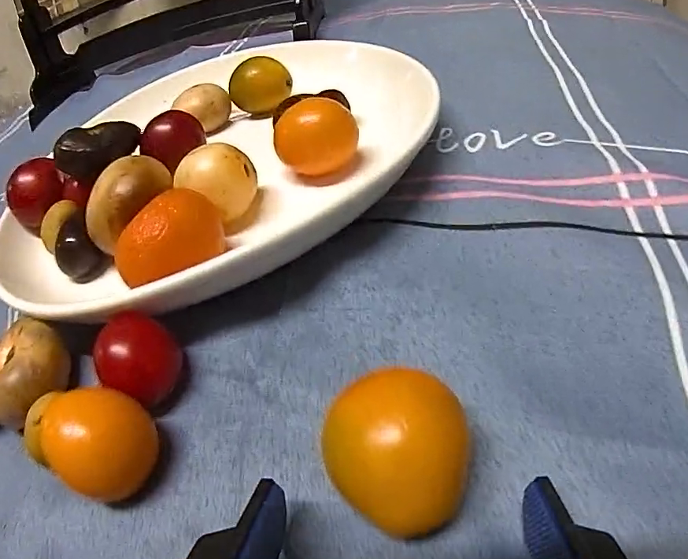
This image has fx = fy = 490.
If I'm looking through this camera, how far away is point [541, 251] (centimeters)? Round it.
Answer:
It's about 17 centimeters away.
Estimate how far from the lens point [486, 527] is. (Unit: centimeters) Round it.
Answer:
Looks like 11 centimeters.
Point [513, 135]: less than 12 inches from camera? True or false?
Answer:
True.
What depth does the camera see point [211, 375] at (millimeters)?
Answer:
About 161 millimeters.
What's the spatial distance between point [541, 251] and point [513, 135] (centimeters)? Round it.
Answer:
About 9 centimeters.
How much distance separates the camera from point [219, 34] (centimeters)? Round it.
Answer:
It's 54 centimeters away.
